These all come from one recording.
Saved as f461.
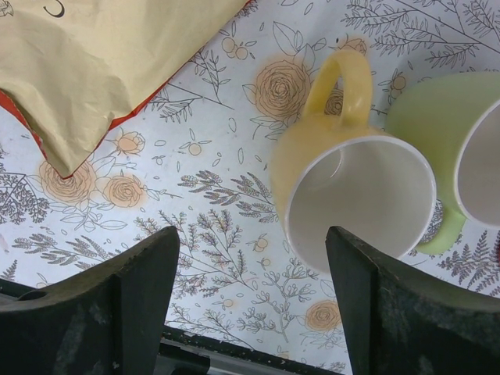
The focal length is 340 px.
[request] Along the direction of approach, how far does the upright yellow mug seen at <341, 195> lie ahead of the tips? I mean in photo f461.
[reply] approx. 7.9 centimetres
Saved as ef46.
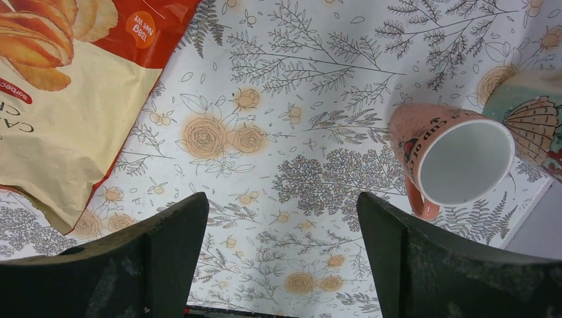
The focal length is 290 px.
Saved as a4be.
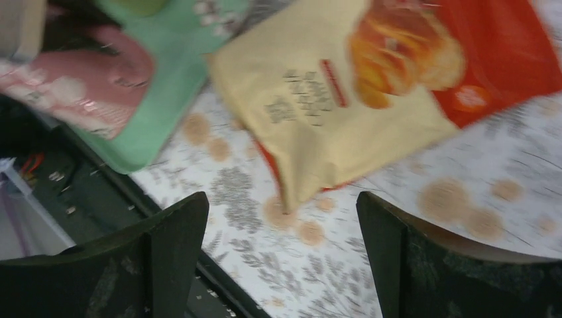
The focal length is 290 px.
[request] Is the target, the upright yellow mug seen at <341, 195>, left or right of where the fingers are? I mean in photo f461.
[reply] right
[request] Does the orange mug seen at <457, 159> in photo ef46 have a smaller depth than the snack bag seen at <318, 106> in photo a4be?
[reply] yes
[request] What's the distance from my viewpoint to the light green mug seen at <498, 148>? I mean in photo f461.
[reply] approx. 22.4 centimetres
